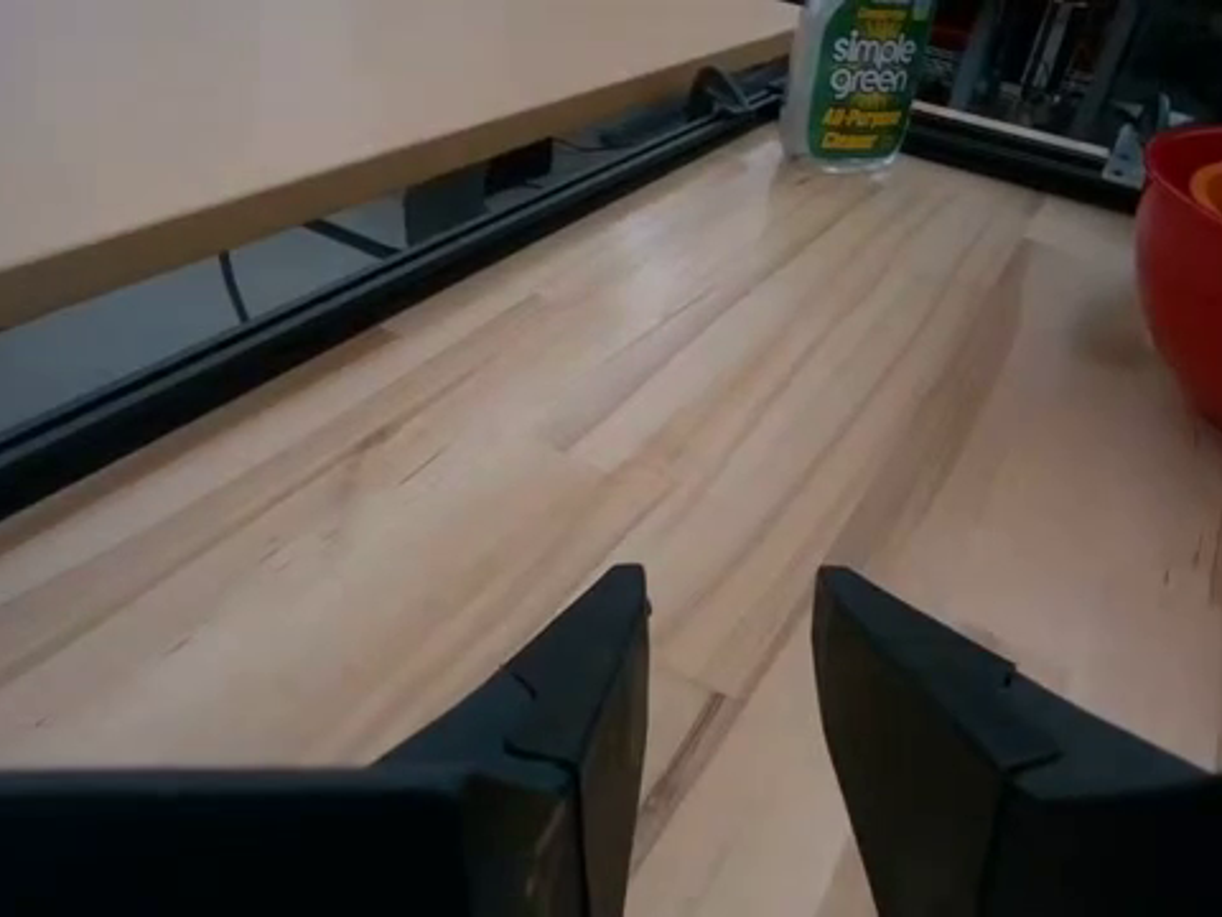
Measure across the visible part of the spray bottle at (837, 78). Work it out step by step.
Physical size ≈ 9.8 cm
Edge pixels: (791, 70), (914, 91)
Size in the image = √((914 − 791)² + (91 − 70)²) = 125 px
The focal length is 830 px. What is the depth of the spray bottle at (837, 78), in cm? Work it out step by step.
Depth = focal length × physical size / size in the image = 830 × 9.8 / 125 = 65.1 cm
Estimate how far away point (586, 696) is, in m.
0.069
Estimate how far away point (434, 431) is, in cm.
35.6
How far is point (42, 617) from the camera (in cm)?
26.3
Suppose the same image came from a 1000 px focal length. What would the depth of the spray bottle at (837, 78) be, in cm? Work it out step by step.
Depth = focal length × physical size / size in the image = 1000 × 9.8 / 125 = 78.4 cm
